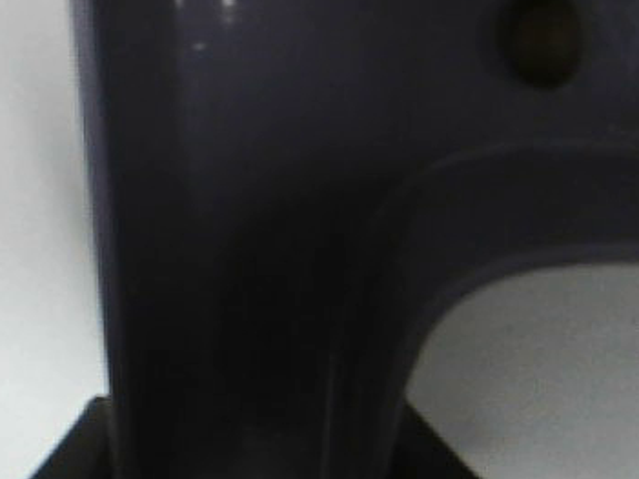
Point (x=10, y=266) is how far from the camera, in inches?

Around 5.4 inches

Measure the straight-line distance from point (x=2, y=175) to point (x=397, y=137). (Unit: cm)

Around 5.9 centimeters

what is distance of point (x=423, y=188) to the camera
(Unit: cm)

Around 11.5 centimeters

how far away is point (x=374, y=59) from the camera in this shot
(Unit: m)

Around 0.109 meters

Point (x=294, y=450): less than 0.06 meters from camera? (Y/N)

N

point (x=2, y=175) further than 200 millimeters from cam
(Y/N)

N

